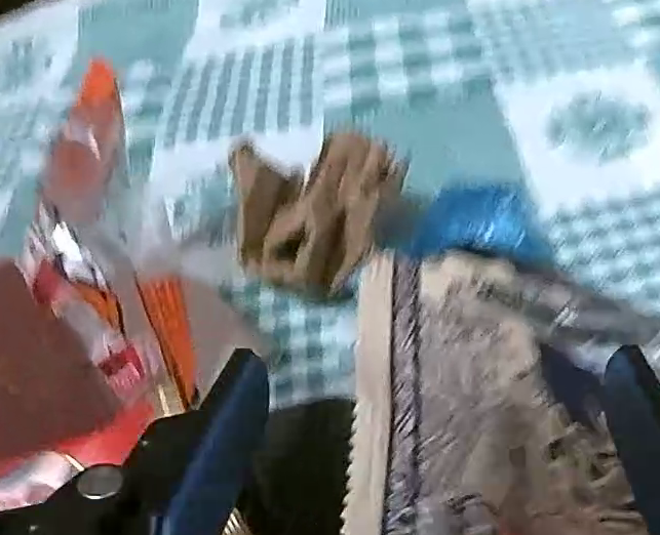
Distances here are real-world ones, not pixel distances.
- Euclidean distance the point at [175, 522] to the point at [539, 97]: 253mm.
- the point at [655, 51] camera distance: 279mm.
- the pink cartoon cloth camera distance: Can't see any pink cartoon cloth.
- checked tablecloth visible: Yes.
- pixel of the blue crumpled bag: [480, 216]
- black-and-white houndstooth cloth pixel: Black-and-white houndstooth cloth not found.
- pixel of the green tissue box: No green tissue box visible.
